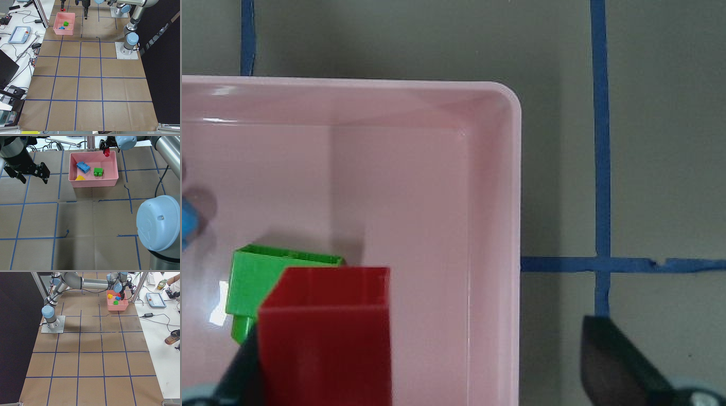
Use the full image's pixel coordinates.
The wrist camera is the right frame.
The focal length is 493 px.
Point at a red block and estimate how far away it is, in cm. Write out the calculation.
Pixel: (325, 338)
Opposite edges: (258, 336), (389, 336)
Size in pixels = 389 - 258 = 131 px
Real size ≈ 3.2 cm
Distance from the camera = focal length × real size / size in pixels = 493 × 3.2 / 131 = 12.0 cm
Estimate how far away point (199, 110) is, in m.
0.301
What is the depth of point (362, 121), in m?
0.317
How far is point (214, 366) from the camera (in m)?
0.325
